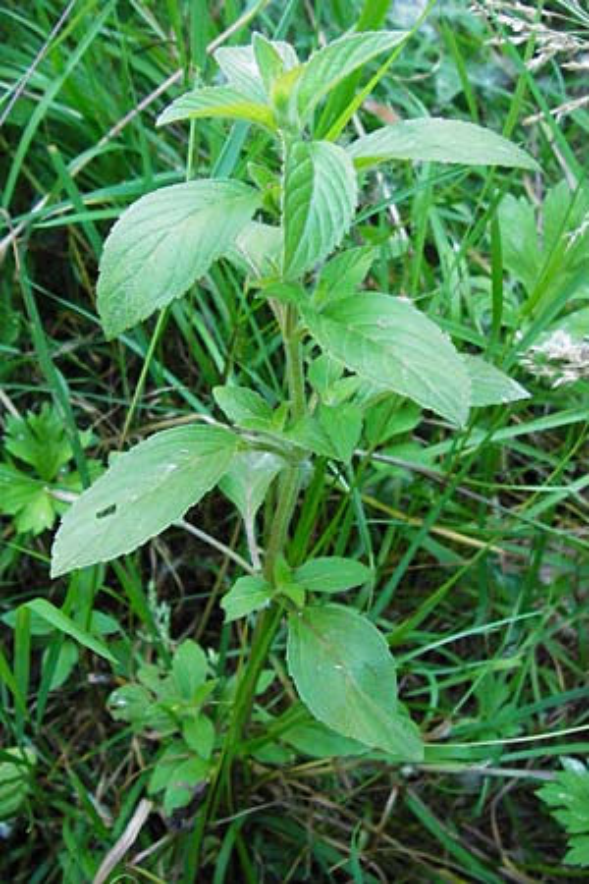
Does the mint plant measure less than 8in from side to side? True or false?
Answer: True.
Checking: how far is the green plant stem seen at x=267, y=615 from my camera right now? In inches, please. Tell me briefly.
Answer: From the lens, the green plant stem seen at x=267, y=615 is about 19in away.
Give me the depth of the green leaf seen at x=438, y=144. In inches, please. Tell me briefly.
Answer: The estimated depth of the green leaf seen at x=438, y=144 from the camera is 16in.
